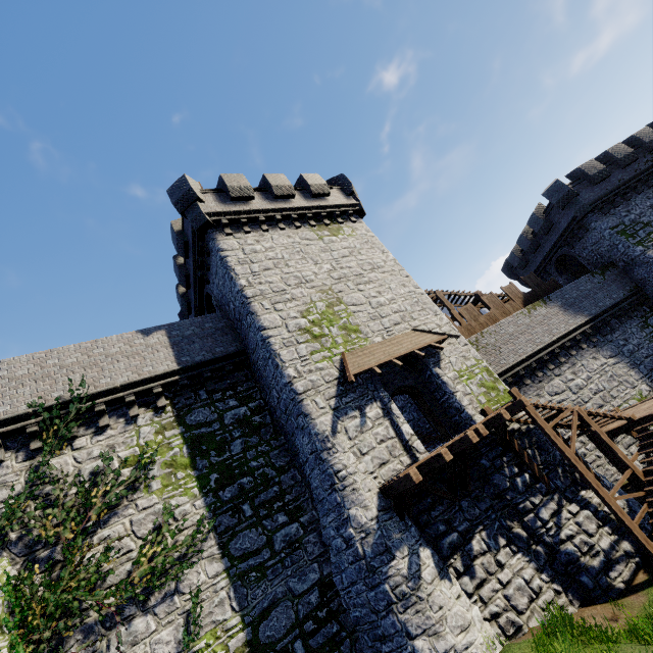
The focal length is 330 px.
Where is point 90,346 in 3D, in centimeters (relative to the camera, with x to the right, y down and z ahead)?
(-979, 82, 1353)

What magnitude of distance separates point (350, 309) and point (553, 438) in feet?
30.6

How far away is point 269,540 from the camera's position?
38.1ft

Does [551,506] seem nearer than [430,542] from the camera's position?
No

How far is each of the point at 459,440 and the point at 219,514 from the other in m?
8.76

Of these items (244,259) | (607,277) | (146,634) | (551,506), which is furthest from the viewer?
(607,277)

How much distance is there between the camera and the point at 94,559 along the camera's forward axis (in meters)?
10.0

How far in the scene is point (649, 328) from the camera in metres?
21.2

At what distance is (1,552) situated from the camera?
9.57 meters

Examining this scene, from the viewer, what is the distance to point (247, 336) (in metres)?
14.8

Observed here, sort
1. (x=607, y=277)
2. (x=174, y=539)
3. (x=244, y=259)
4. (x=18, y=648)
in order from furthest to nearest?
(x=607, y=277)
(x=244, y=259)
(x=174, y=539)
(x=18, y=648)

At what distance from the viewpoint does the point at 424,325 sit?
1639 cm

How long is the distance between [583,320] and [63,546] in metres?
27.3

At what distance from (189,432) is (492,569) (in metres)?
11.6

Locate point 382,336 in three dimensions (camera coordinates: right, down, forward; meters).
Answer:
(2.58, 0.45, 15.12)

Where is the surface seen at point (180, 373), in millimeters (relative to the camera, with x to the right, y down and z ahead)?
(-6278, 2034, 14000)

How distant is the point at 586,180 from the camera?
23953 mm

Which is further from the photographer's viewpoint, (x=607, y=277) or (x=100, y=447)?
(x=607, y=277)

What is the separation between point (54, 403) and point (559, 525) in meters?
18.4

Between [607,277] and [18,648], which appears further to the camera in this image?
[607,277]

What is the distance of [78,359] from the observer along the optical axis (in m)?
13.1

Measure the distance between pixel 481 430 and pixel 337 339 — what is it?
6467mm

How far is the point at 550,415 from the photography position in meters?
13.5
